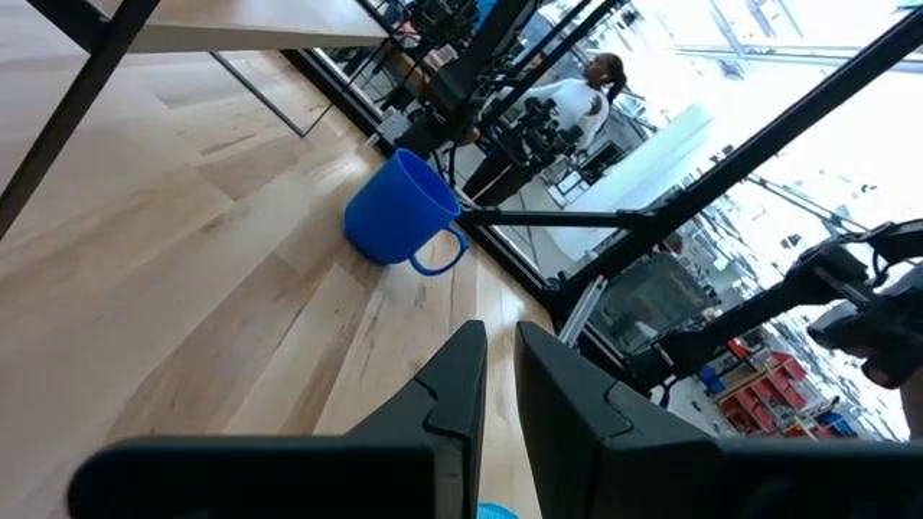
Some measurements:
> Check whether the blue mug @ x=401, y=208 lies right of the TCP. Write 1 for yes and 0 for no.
0
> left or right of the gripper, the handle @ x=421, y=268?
left
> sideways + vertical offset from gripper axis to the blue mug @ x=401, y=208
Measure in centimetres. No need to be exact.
7 centimetres to the left and 5 centimetres down
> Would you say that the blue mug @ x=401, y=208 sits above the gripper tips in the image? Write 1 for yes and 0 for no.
1
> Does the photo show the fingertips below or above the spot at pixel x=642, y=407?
above
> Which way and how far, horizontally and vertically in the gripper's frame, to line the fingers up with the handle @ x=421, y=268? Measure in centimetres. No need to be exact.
6 centimetres to the left and 12 centimetres down
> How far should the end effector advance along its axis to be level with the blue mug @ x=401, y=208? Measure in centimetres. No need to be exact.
approx. 33 centimetres
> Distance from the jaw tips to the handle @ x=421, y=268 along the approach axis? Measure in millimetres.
approx. 368 millimetres
